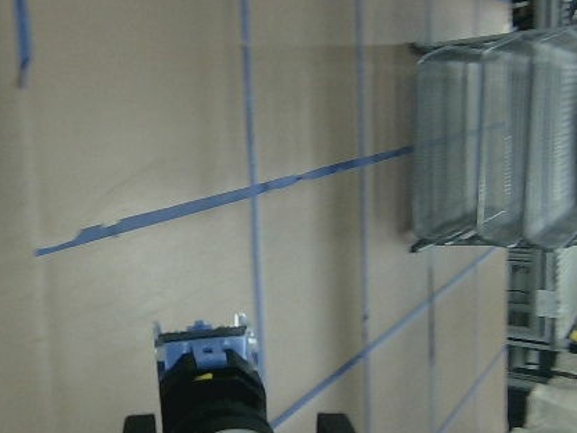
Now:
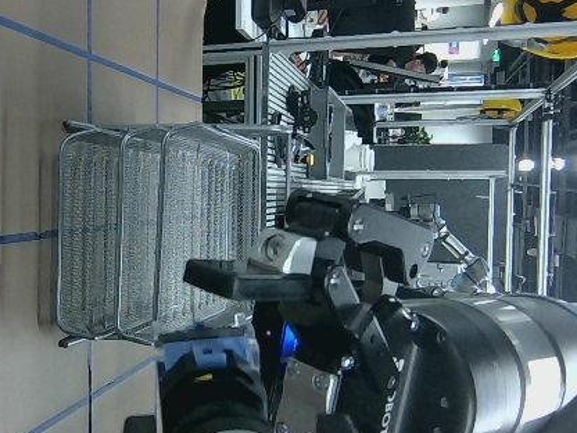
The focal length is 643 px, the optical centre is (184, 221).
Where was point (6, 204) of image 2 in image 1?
[377, 127]
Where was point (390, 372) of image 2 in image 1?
out of view
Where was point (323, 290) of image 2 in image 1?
out of view
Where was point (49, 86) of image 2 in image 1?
[401, 12]
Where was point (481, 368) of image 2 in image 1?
out of view
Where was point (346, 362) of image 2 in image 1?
out of view
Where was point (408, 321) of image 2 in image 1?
out of view
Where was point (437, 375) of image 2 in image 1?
out of view
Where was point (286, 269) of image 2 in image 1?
out of view
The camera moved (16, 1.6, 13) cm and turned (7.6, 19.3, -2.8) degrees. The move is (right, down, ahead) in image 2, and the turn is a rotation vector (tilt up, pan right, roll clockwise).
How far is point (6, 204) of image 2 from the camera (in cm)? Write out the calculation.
Match in image 1: (377, 127)
Lens distortion: small
Without the rotation = (377, 127) rotated by (-7.6, -19.3, 2.8) degrees = (156, 220)
Disparity in x = 156 - 6 = 150 px
Pixels from centre = 156 - 184 = -28 px
Depth = (focal length × move right - pixels from centre × move ahead) / disparity = (643 × 16 - (-28) × 13) / 150 = (10288 - (-364)) / 150 = 10652 / 150 = 71.0 cm
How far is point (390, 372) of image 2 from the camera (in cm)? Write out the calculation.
Match in image 1: out of view, so can't triangulate
Estimated depth ≈ 22.9 cm
